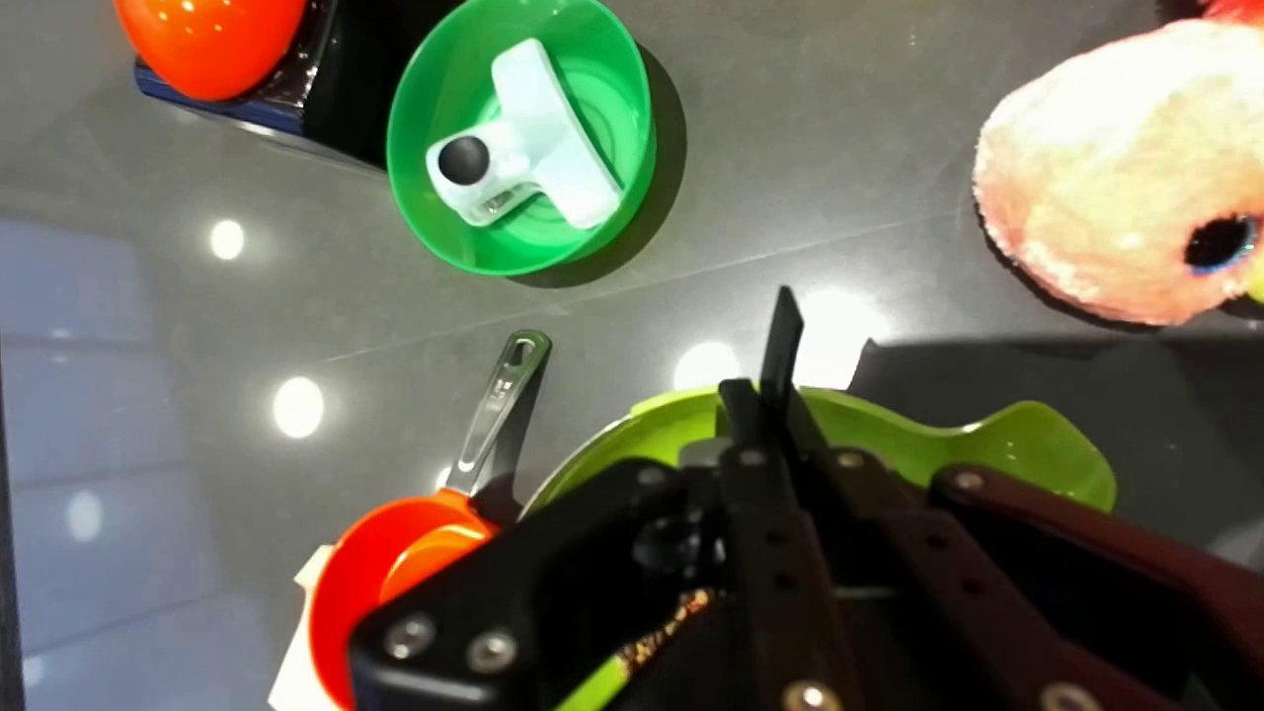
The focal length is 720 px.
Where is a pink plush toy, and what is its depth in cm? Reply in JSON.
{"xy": [1096, 168], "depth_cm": 20.3}
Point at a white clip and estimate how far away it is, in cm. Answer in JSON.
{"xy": [553, 148], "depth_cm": 31.2}
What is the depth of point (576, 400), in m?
0.338
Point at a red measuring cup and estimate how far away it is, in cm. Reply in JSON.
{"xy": [360, 567], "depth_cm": 33.0}
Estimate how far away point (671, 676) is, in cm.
8.2
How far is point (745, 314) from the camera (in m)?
0.310
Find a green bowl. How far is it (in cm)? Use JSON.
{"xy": [422, 188], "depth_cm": 32.8}
